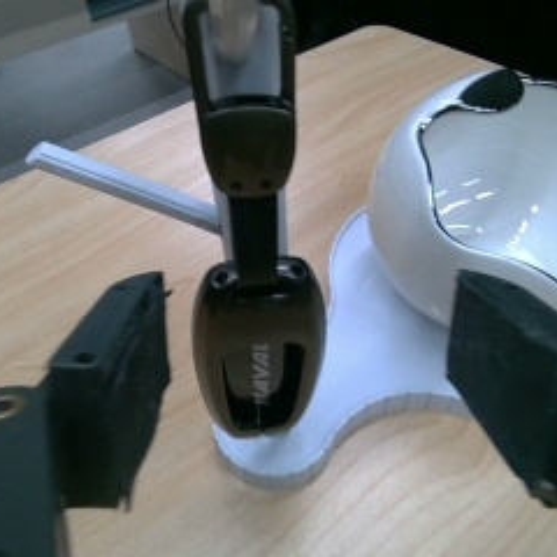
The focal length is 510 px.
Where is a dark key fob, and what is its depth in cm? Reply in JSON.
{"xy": [261, 326], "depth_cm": 14.2}
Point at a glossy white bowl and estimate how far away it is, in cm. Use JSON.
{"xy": [521, 193], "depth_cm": 27.8}
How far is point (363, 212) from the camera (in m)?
0.327
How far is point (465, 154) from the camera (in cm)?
27.2
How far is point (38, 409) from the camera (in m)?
0.064
